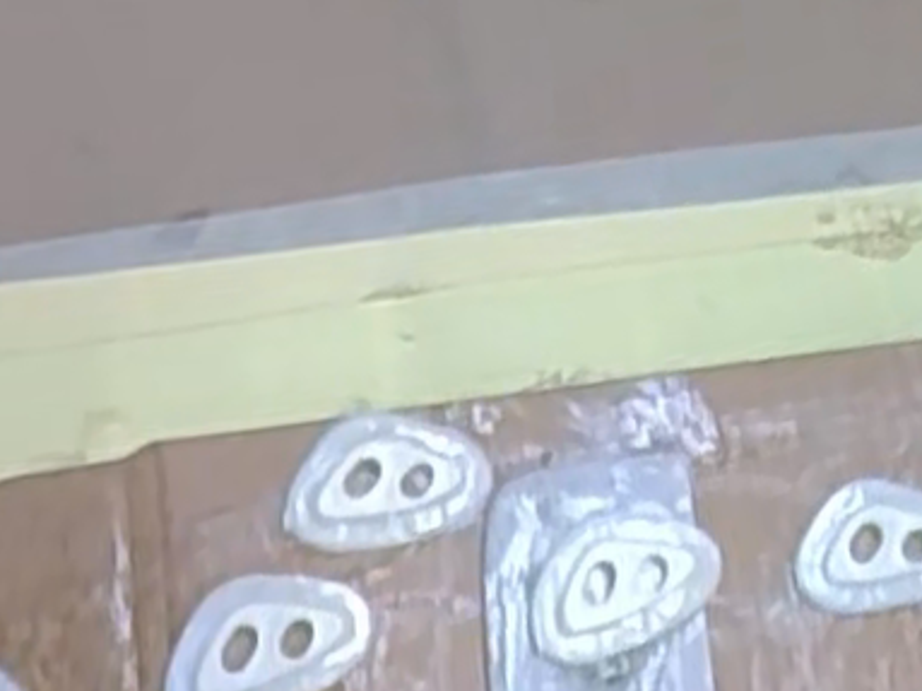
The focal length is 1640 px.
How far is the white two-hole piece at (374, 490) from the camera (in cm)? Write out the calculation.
Edges: (287, 494), (493, 475)
True span ~ 2.8 cm
Span in the image = sqrt((493 - 287)**2 + (494 - 475)**2) = 207 px
Depth = focal length * true span / span in the image = 1640 * 2.8 / 207 = 22.2 cm
